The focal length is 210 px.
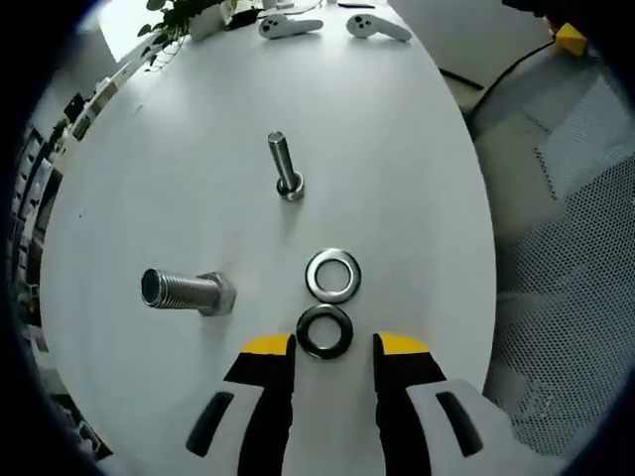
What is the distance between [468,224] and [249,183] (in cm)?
18.4

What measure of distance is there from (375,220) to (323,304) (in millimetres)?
69

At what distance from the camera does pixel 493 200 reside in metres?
0.161

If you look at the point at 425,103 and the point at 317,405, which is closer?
the point at 317,405

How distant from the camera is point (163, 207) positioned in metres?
0.153

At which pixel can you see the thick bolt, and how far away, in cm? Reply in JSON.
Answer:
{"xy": [186, 292], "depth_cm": 8.7}

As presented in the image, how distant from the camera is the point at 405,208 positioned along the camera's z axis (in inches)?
5.95

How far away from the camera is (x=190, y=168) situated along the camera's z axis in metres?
0.164

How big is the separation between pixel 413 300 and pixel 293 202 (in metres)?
0.111

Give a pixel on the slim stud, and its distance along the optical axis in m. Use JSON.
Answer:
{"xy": [285, 166], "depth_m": 0.115}

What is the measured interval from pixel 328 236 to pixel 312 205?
0.027 meters

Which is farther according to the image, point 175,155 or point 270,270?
point 175,155

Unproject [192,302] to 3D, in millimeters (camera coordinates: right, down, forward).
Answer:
(-76, 34, 94)

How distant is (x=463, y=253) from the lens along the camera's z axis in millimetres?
141

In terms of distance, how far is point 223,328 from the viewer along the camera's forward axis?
0.126 metres

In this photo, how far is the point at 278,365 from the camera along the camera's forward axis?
0.242 feet

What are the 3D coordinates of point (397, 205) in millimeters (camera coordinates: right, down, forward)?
(50, -27, 152)

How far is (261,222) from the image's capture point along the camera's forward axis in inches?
5.82

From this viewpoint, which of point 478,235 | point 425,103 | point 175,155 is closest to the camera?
point 478,235
